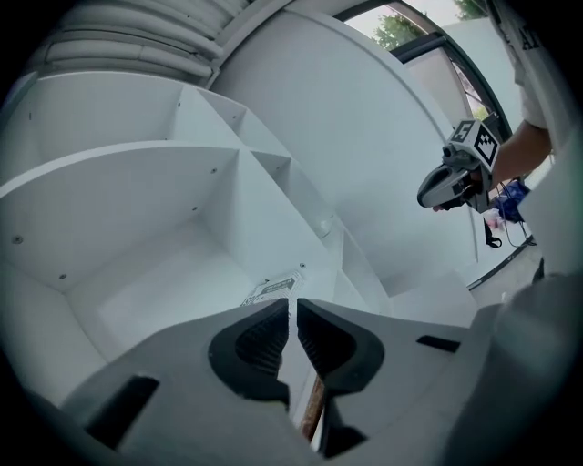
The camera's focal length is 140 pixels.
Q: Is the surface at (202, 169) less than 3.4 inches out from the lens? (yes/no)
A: no
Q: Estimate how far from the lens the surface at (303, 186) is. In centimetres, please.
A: 50.2
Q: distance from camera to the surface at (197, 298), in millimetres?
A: 248
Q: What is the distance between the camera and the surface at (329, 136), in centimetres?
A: 68.2
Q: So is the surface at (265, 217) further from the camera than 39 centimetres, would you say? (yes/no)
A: no
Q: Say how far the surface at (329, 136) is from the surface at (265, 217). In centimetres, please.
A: 70.6
